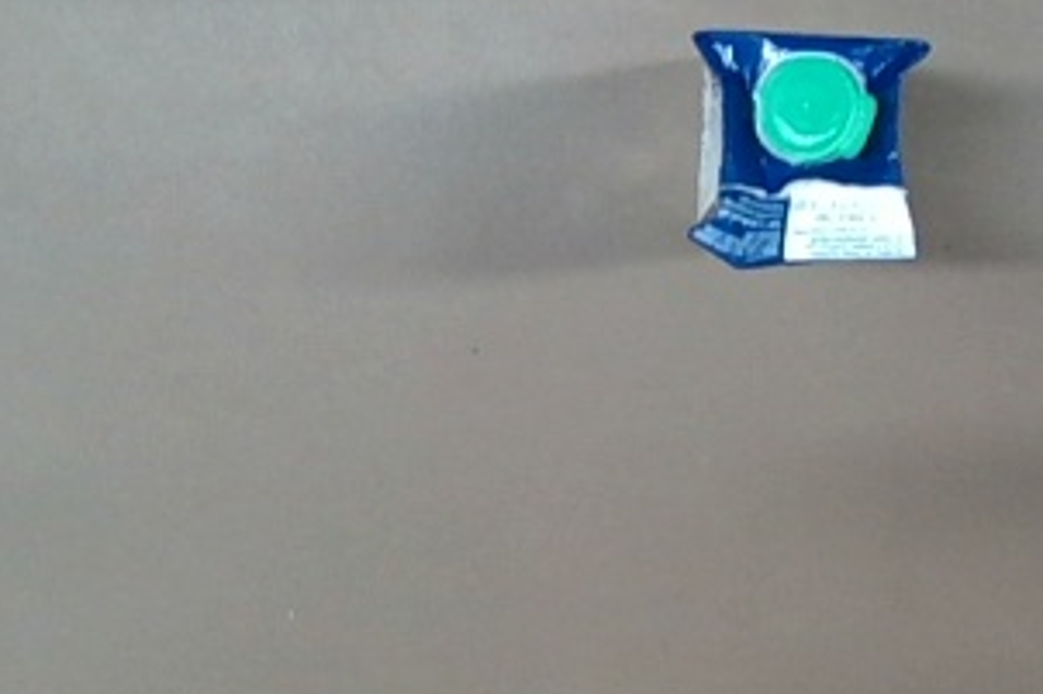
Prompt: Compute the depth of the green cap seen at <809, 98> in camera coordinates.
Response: Close to 0.388 meters.

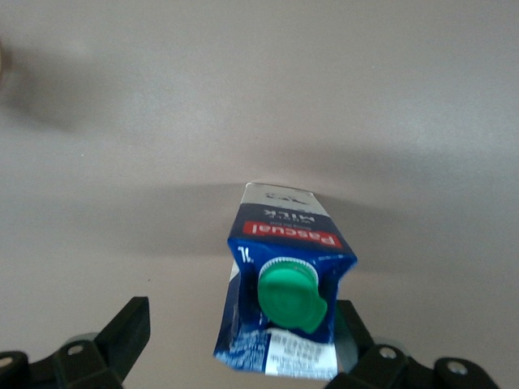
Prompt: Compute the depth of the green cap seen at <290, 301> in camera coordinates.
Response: Close to 0.158 meters.

